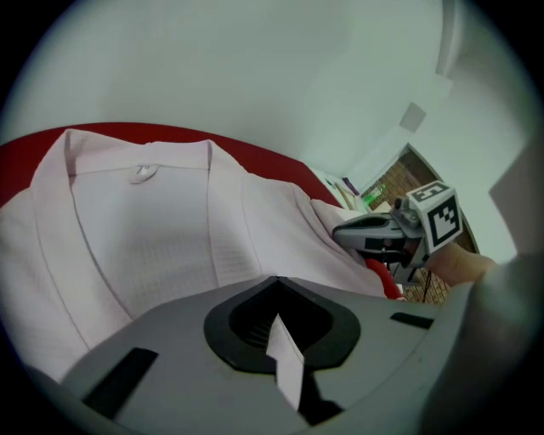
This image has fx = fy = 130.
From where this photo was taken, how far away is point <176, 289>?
63 mm
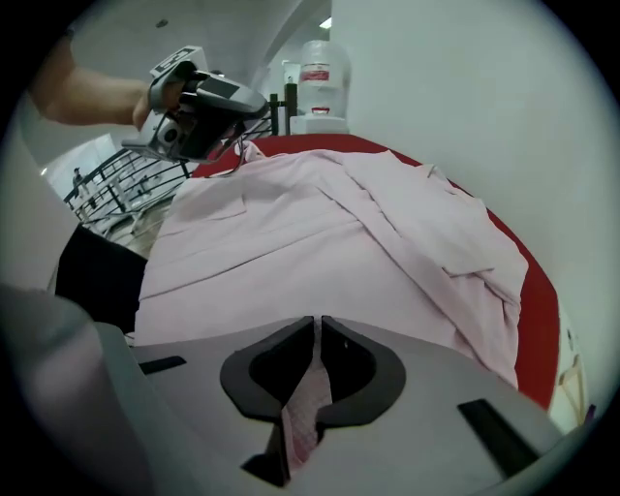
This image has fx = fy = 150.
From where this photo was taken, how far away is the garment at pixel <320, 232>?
165 mm
